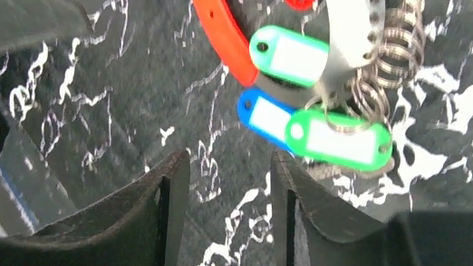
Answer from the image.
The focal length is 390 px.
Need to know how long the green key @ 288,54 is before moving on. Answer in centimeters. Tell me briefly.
Roughly 3.7 centimeters.

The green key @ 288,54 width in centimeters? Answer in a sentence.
It measures about 2.2 centimeters.

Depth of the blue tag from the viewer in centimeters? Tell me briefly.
20.6 centimeters, roughly.

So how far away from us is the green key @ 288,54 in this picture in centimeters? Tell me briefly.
Close to 18.4 centimeters.

